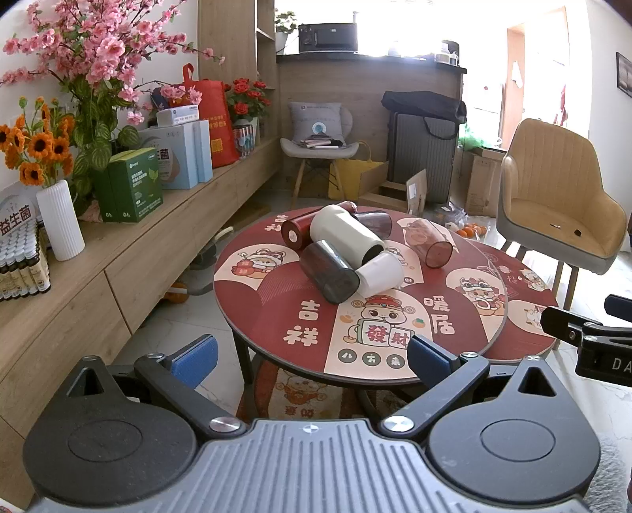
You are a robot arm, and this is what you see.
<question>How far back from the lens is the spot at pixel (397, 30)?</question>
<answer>1.549 metres.</answer>
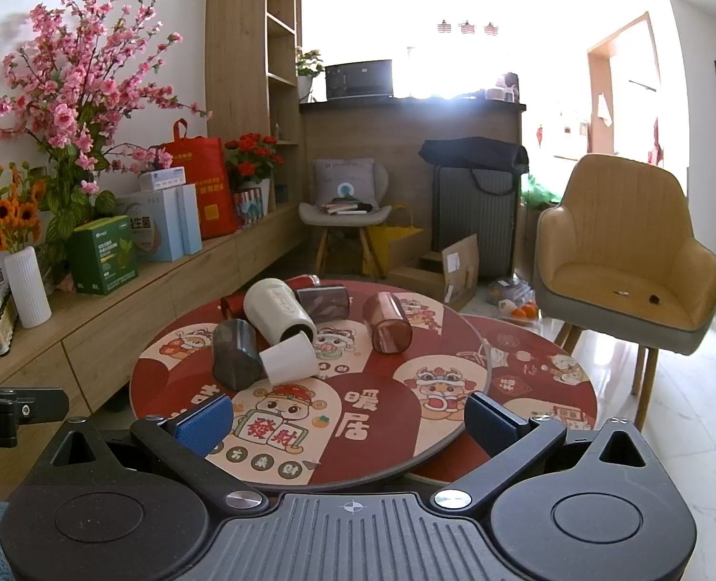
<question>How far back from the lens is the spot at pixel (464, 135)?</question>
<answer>1.829 metres.</answer>
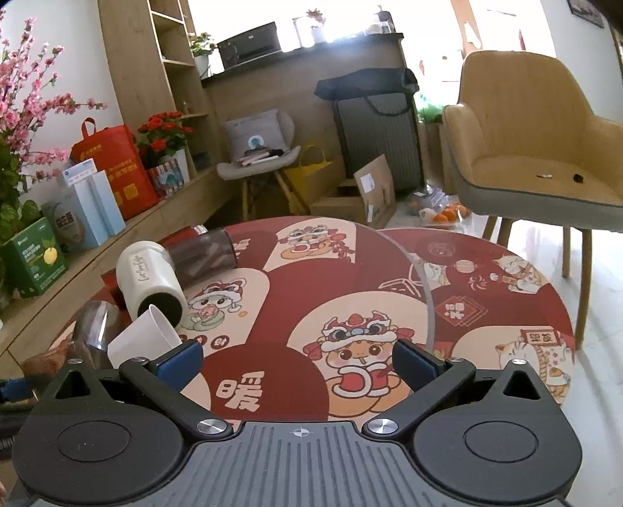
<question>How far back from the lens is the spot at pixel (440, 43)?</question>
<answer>2.477 metres.</answer>
